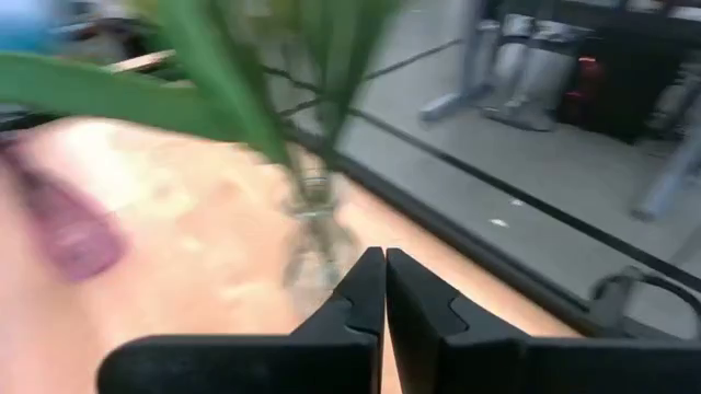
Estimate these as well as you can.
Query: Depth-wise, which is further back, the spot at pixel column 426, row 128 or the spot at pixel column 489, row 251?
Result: the spot at pixel column 426, row 128
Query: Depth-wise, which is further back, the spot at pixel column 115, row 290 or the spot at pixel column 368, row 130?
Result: the spot at pixel column 368, row 130
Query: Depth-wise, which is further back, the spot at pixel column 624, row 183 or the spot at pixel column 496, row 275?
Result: the spot at pixel column 624, row 183
